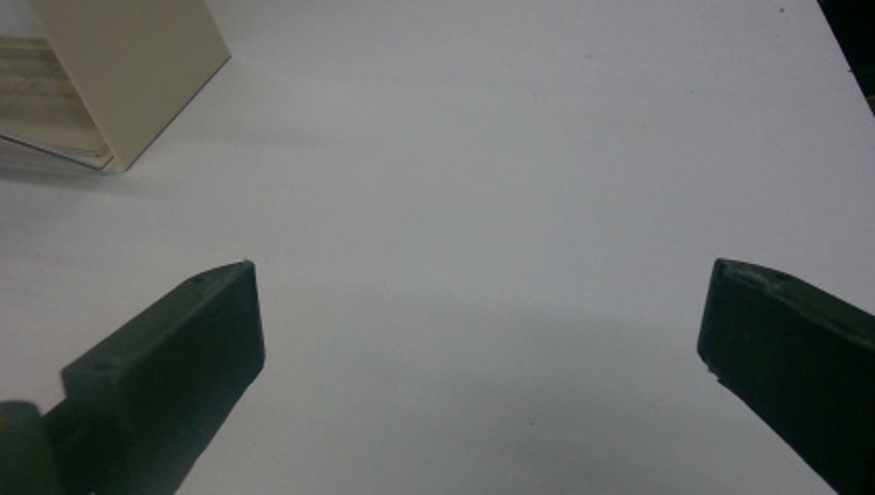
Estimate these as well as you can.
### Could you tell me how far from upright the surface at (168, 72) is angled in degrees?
5

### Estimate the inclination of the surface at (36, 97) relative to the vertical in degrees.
88

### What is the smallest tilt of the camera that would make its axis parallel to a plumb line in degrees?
37

